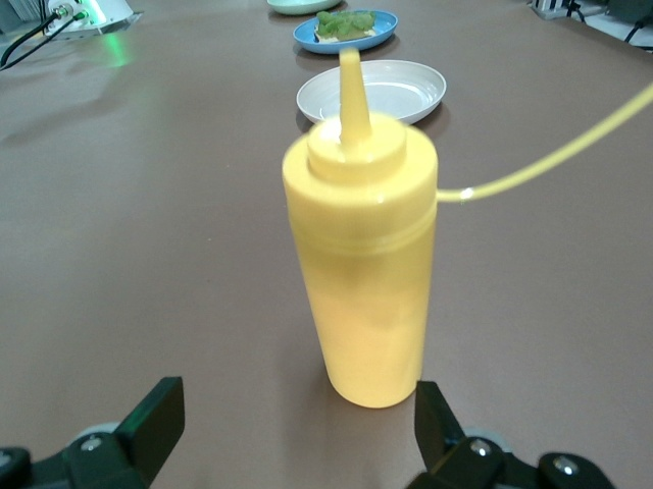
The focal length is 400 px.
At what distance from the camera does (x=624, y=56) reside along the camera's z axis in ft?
1.793

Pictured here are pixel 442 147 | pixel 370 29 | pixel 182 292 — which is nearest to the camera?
pixel 182 292

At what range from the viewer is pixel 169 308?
332 millimetres

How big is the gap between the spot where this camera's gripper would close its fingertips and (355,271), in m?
0.055

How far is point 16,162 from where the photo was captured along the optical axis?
56.5 centimetres

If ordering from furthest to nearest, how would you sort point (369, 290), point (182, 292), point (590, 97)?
point (590, 97), point (182, 292), point (369, 290)

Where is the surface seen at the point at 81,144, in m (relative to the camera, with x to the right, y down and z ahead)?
(-0.369, -0.152, 0.582)

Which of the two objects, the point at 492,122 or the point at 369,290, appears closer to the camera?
the point at 369,290

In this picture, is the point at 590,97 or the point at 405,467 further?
the point at 590,97

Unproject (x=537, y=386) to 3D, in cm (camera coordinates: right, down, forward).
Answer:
(13.0, 8.8, 24.4)

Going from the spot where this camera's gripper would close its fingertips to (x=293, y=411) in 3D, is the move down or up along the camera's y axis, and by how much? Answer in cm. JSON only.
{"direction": "down", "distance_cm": 4.7}

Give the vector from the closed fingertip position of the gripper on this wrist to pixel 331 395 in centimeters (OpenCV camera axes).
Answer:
(1.2, 3.9, 9.5)

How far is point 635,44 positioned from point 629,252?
0.484m

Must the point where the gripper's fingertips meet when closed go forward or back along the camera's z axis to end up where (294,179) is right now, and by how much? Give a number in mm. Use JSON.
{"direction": "back", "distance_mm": 18}

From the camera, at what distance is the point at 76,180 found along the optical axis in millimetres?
505

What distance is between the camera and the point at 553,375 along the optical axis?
247 mm

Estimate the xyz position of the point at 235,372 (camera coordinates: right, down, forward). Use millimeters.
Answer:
(-67, 90, 280)

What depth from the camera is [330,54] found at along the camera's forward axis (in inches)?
27.76

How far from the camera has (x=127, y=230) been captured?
16.41 inches

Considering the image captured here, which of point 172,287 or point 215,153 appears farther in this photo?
point 215,153

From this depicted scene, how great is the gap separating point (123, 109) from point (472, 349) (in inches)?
25.82

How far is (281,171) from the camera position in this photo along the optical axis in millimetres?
455

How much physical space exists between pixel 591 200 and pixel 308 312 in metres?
0.273

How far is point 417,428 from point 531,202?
0.950ft

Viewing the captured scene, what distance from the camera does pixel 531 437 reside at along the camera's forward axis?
0.736 feet

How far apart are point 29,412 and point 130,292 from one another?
0.111 meters

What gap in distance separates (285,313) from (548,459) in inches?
9.09
